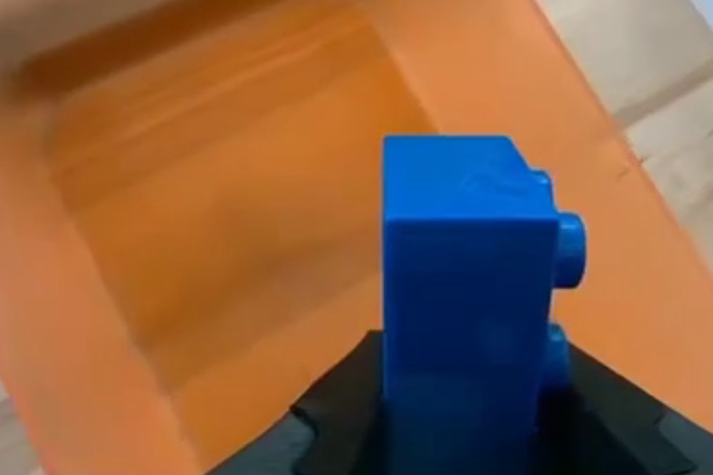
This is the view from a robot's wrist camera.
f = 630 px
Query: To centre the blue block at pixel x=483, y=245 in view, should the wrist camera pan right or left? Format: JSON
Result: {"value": "right"}
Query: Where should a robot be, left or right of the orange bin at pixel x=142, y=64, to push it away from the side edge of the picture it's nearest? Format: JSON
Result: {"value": "left"}
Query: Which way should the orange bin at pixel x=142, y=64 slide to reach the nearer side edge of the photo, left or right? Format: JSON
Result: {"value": "left"}
